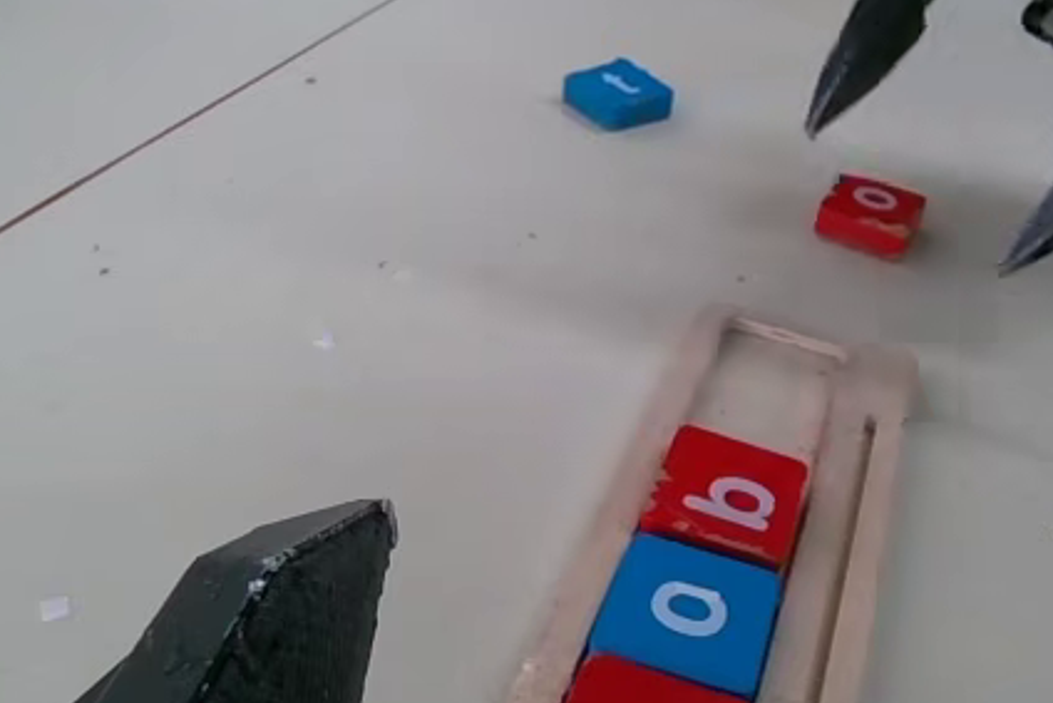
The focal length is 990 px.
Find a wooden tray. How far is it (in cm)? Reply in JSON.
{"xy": [820, 401], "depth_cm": 24.5}
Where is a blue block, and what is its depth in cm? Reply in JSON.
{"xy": [694, 612], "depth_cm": 18.6}
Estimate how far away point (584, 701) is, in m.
0.168
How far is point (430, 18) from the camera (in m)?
0.389
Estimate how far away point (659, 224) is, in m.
0.299
